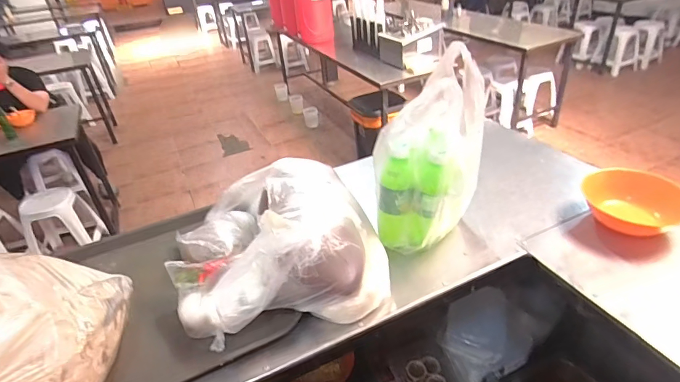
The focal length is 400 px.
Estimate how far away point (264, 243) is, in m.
0.533
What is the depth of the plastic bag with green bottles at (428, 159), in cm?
63.0
